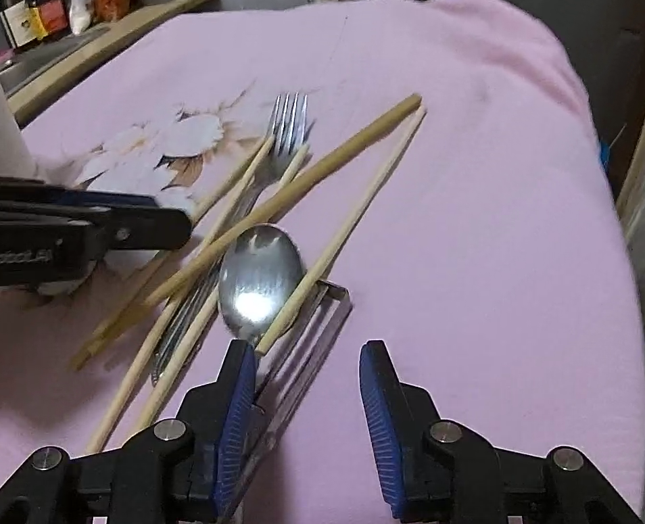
### Relative to the camera, is point (165, 81) nearer than point (137, 368)? Yes or no?
No

### Relative to the camera, is point (380, 65) nearer than point (286, 360)? Yes or no?
No

### Relative to the camera, is point (401, 62) nearer than point (181, 6)? Yes or no?
Yes

### How far is point (137, 368) to point (165, 81)?
roughly 28.4 cm

### Tell me the distance between the camera and point (322, 117).
The camera is 25.0 cm from point (322, 117).

